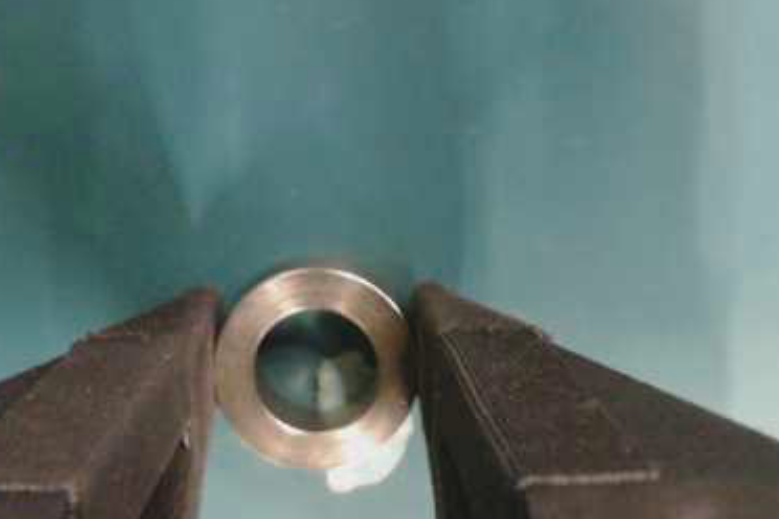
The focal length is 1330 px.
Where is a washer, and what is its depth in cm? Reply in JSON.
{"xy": [317, 287], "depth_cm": 16.5}
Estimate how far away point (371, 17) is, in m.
0.15
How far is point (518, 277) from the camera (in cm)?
15.4
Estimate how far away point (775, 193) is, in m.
0.15
